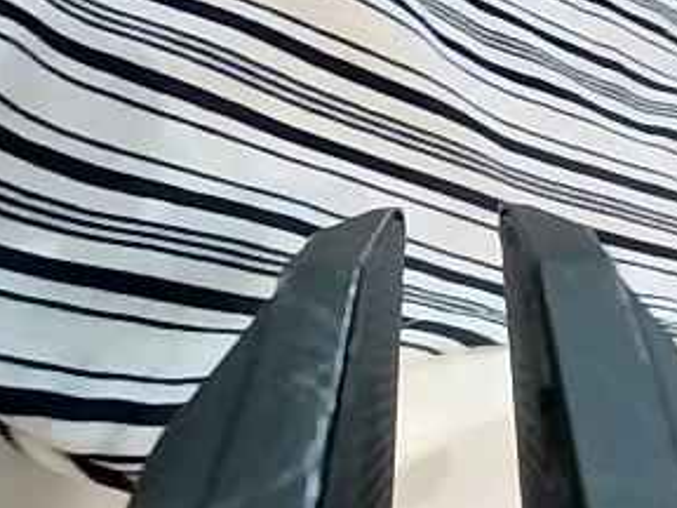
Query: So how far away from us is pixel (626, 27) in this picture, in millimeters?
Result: 209 mm
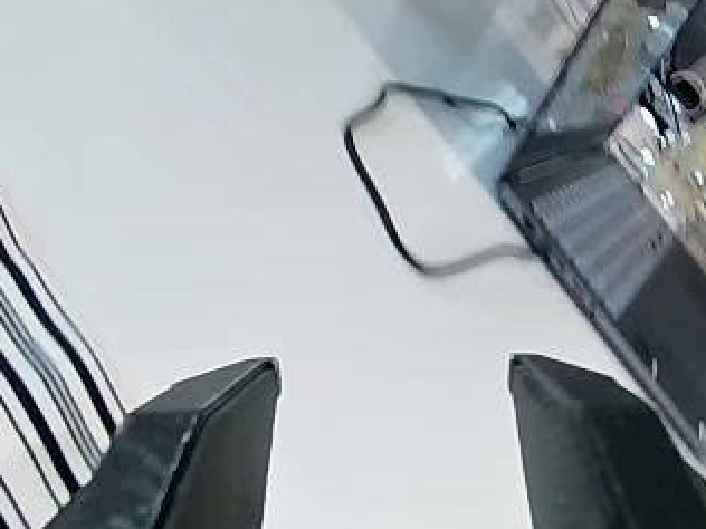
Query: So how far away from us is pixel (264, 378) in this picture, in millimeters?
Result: 94 mm
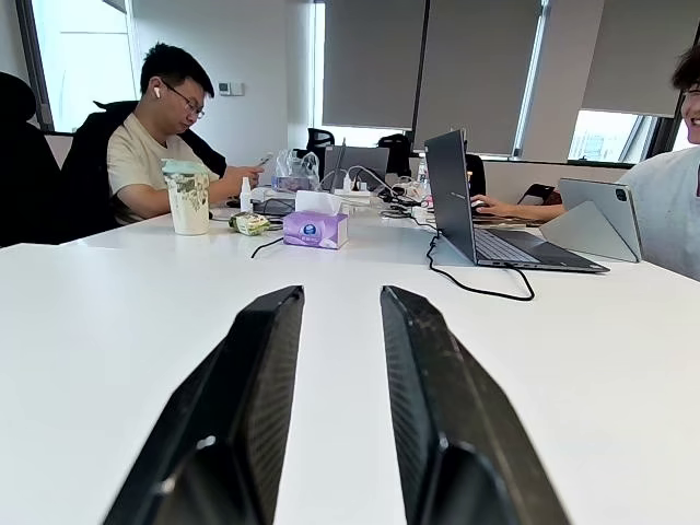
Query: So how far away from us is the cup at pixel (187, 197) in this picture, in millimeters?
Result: 664 mm
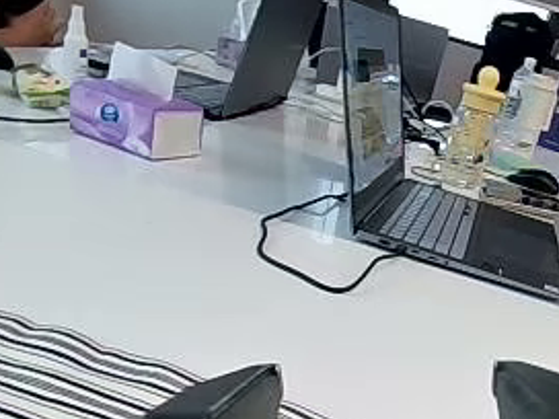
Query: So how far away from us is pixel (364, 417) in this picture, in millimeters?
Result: 365 mm
